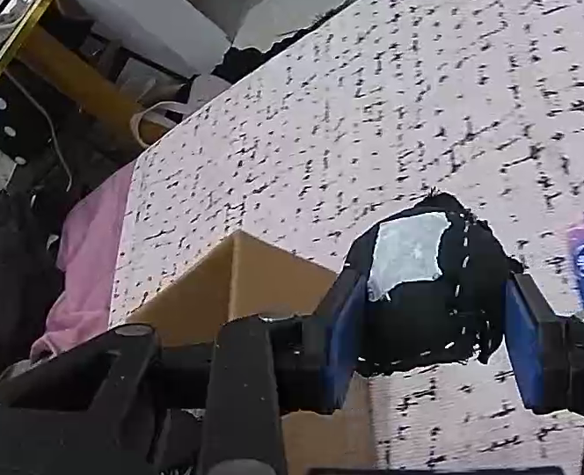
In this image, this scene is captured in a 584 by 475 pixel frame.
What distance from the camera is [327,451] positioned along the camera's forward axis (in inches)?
12.75

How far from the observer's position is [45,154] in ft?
5.38

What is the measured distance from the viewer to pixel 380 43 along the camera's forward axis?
58.1 centimetres

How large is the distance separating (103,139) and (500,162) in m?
1.42

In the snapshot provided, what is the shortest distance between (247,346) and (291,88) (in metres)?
0.61

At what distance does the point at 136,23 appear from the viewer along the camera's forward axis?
1852mm

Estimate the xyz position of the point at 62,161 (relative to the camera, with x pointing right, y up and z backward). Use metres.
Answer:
(-0.587, 0.171, -1.587)

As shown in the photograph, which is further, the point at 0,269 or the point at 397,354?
the point at 0,269

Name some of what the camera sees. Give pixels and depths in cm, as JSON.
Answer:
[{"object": "black cloth ball", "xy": [431, 298], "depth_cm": 12.4}]

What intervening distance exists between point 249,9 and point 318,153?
1.80 m

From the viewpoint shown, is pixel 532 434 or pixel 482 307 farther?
pixel 532 434

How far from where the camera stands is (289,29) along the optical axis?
1849mm

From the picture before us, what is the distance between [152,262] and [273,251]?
1.211 feet

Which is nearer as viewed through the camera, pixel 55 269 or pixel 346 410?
pixel 346 410

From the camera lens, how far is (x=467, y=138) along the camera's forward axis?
0.44m

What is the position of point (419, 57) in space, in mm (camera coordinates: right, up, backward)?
(106, 151, -530)

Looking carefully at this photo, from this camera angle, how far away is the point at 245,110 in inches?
28.65

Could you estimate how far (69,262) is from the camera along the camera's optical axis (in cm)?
92.8
